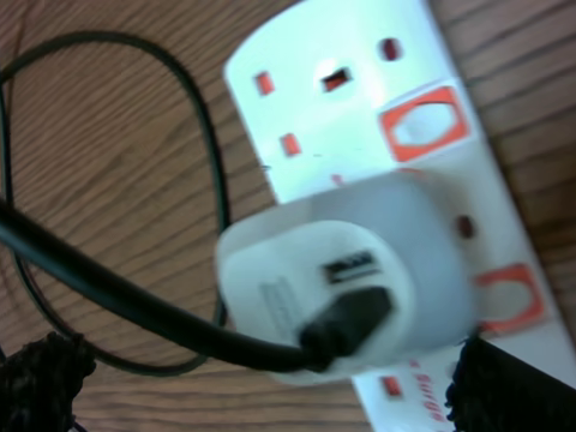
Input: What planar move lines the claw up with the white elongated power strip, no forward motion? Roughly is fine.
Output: Roughly 2 centimeters right and 6 centimeters up.
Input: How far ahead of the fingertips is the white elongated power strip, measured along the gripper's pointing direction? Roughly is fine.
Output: Around 5 centimeters to go.
